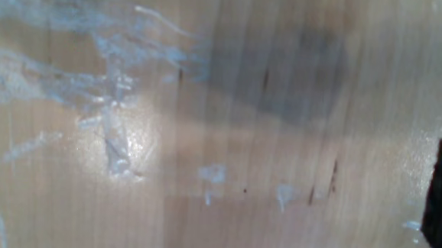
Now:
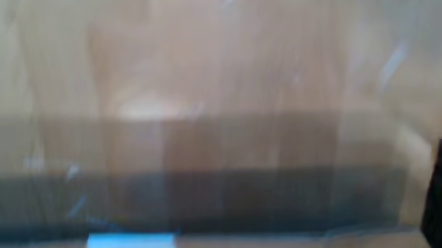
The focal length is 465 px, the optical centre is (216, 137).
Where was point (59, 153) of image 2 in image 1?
out of view
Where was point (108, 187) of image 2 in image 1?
out of view
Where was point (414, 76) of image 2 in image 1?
out of view
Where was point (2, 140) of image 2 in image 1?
out of view
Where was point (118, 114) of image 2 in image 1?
out of view
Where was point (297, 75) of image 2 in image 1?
out of view
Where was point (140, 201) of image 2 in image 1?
out of view
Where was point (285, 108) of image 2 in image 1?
out of view
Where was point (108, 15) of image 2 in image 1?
out of view
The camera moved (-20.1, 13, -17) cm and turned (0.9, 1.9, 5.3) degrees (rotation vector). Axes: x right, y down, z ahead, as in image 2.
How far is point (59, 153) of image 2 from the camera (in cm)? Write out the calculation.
In image 1: out of view, so can't triangulate
Depth ≈ 34.3 cm
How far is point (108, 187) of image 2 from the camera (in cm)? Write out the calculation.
In image 1: out of view, so can't triangulate
Depth ≈ 35.9 cm
